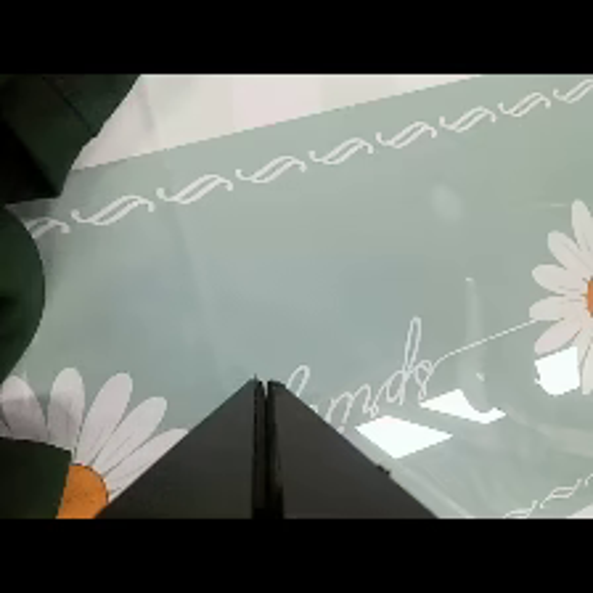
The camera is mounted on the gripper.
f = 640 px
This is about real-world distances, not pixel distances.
How far is the point at (485, 157) to the point at (207, 136)?
Approximately 6in
I'd like to know the distance between the point at (530, 213) and the point at (181, 353).
Approximately 8in
does the point at (485, 157) exceed 5in in distance from the camera
(Y/N)
Y
What is the depth value of the point at (207, 136)?
Approximately 10in
